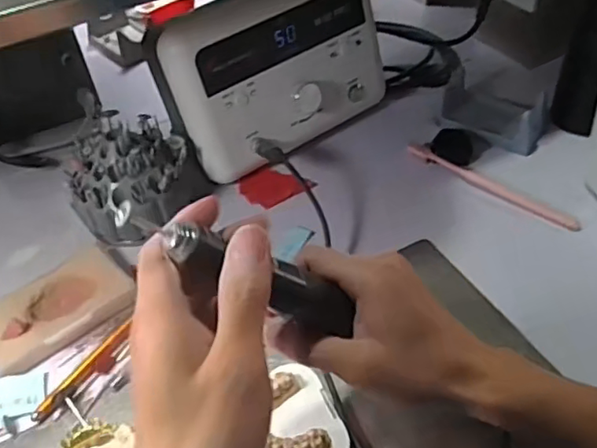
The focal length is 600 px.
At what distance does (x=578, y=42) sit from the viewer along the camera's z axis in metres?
0.548

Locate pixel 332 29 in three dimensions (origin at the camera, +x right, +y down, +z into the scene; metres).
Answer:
(0.032, -0.182, 0.561)

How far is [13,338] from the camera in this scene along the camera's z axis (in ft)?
1.494

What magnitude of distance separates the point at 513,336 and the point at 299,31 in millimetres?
319

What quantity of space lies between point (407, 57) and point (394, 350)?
0.459m

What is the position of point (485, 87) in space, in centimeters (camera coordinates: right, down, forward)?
(20.4, -14.8, 65.1)

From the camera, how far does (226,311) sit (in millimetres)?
241

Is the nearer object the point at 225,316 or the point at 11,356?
the point at 225,316

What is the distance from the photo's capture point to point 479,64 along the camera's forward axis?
0.683 m

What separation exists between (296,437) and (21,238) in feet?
1.070

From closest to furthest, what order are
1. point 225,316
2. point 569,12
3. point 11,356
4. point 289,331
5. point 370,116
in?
point 225,316 < point 289,331 < point 11,356 < point 569,12 < point 370,116

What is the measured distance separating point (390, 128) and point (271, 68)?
0.147 m

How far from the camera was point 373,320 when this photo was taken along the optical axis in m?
0.314

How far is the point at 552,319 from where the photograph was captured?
0.518 metres

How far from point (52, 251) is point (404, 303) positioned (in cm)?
34.4

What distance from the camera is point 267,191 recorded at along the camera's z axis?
1.876 ft

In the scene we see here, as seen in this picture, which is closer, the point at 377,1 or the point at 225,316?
the point at 225,316

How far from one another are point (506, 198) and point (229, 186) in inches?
10.20

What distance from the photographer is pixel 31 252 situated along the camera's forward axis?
1.729 ft

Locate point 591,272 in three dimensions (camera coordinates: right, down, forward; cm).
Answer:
(24.3, 4.0, 49.4)

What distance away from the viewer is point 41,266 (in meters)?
0.511

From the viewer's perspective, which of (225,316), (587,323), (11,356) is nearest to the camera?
(225,316)

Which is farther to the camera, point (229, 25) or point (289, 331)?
point (229, 25)
